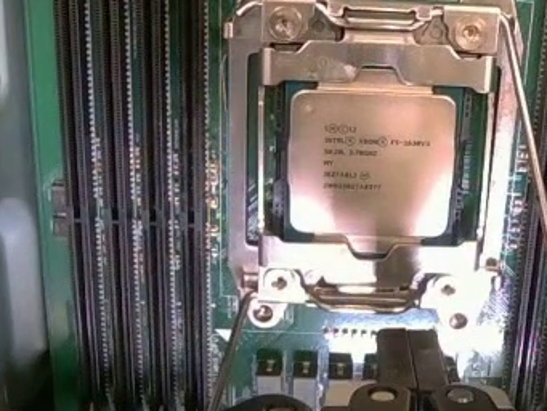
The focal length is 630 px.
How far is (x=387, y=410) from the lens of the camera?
10.3 centimetres

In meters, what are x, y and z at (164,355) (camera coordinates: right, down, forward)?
(-0.031, 0.044, 0.194)

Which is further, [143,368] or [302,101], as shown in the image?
[143,368]

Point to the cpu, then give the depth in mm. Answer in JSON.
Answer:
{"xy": [371, 162], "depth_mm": 162}

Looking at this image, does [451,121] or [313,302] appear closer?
[451,121]

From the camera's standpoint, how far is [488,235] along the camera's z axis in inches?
6.71

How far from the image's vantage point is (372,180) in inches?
6.45

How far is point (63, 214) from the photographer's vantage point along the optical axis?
0.185 m

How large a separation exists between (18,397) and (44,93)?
0.087 m

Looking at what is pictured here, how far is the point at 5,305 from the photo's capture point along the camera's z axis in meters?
0.187

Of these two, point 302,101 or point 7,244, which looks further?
point 7,244

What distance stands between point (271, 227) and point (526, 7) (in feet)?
0.291

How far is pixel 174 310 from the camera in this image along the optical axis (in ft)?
0.624

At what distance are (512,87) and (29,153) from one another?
131 mm

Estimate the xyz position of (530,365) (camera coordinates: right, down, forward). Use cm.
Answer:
(7.6, 4.7, 18.2)

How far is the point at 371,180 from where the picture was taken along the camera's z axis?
0.538 ft

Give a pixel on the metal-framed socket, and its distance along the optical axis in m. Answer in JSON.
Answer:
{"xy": [369, 32], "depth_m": 0.155}

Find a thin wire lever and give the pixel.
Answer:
[544, 204]

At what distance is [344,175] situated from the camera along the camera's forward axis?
165 millimetres

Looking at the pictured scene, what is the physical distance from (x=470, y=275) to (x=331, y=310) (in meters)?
0.040
